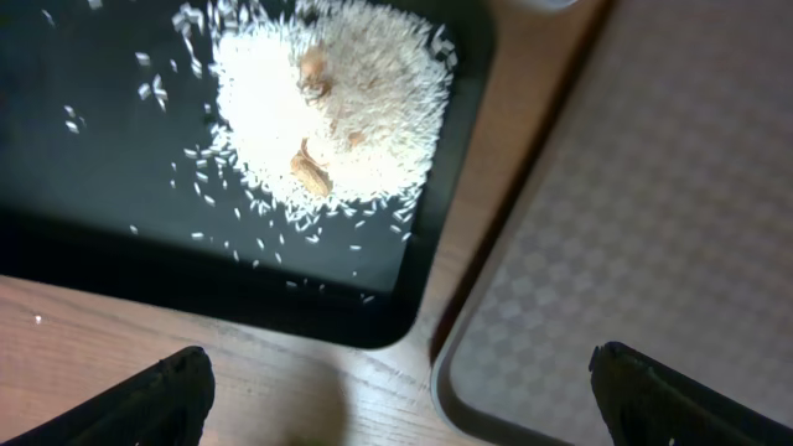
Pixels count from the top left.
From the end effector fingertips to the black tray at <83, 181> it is 228 mm.
